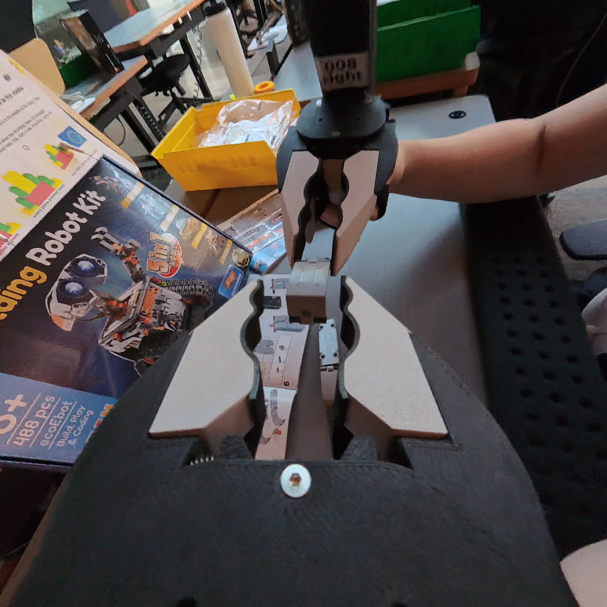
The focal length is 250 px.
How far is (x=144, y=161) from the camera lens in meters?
2.47

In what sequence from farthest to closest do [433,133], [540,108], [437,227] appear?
[540,108] → [433,133] → [437,227]

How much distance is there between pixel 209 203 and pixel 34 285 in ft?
1.37

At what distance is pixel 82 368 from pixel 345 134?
0.32 metres

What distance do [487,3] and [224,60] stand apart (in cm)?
72.7

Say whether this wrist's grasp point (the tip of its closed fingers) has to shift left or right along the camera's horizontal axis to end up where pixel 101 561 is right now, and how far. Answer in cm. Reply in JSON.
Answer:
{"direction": "left", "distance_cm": 3.2}

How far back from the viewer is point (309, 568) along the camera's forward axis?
0.04 m

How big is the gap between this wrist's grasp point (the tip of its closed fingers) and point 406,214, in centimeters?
36.3

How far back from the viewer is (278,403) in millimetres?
305

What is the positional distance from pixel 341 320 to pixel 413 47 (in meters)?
0.69

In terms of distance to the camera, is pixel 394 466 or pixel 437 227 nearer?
pixel 394 466

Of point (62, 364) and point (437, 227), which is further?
point (437, 227)

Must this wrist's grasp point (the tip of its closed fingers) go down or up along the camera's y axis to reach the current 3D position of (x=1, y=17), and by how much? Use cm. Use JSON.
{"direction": "up", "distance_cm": 119.3}

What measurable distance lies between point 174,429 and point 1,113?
49.3 centimetres

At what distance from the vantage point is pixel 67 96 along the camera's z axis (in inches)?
61.83

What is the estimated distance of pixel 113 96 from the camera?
1.62 meters

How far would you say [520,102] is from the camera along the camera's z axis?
0.84 metres

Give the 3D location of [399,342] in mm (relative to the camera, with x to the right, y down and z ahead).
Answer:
(34, 14, 89)

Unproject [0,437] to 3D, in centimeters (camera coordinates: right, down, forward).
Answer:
(-24.6, 10.9, 20.7)

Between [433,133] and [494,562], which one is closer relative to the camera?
[494,562]

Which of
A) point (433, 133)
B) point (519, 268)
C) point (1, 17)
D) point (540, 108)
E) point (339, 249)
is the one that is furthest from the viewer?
point (1, 17)

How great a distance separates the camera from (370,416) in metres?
0.07

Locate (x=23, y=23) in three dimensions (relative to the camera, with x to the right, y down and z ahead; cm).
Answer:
(-128.6, -128.3, 116.8)

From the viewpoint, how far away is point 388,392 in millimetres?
72

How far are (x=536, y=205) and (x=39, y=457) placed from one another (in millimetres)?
637

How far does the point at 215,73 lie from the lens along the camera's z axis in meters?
3.71

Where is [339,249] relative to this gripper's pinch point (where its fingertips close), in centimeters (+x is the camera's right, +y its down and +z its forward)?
(2.5, -2.2, 2.0)
